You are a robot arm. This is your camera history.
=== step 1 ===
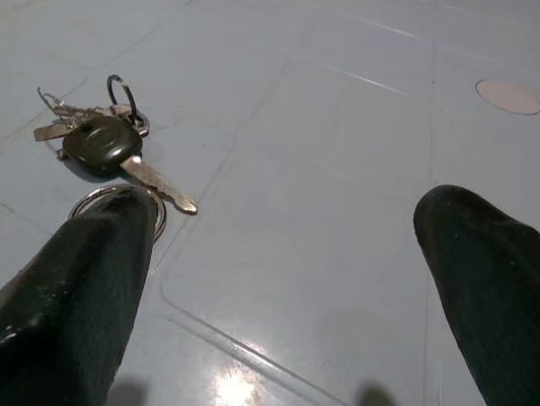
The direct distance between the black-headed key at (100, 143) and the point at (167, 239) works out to 5.9 centimetres.
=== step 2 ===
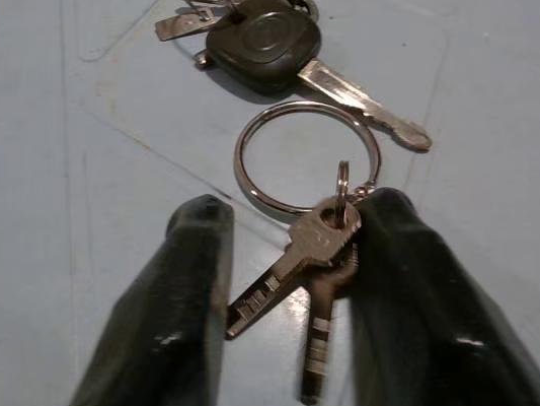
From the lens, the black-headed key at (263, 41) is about 12.7 centimetres away.
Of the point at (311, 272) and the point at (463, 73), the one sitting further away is the point at (463, 73).
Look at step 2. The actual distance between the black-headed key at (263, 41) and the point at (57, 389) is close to 10.8 centimetres.
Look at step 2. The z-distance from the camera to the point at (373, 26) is 14.4 centimetres.
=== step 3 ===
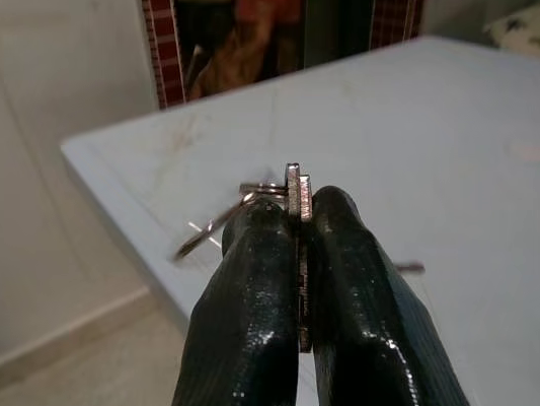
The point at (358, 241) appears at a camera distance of 7.4 centimetres.
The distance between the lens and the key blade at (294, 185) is 9.6 centimetres.
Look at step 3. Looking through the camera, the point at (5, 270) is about 88.3 centimetres away.
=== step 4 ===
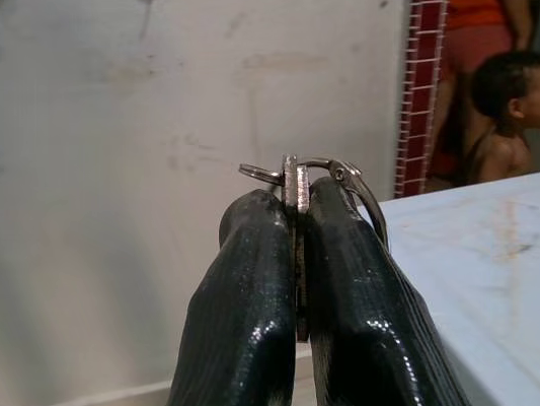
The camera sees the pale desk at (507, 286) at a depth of 29.8 centimetres.
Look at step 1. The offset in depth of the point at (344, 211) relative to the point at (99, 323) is 12.6 centimetres.
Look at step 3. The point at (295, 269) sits 7.2 centimetres from the camera.
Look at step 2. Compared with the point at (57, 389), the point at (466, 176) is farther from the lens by 3.0 centimetres.
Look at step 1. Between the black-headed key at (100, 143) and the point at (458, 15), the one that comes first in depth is the black-headed key at (100, 143).
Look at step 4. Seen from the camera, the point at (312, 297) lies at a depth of 7.3 centimetres.
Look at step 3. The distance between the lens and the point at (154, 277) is 28.4 centimetres.
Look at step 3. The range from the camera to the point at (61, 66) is 80.6 centimetres.
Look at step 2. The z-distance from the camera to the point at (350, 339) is 9.0 centimetres.
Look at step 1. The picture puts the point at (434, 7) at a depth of 40.5 centimetres.
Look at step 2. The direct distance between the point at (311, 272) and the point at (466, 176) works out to 6.0 centimetres.
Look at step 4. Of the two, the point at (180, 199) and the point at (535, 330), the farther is the point at (180, 199).
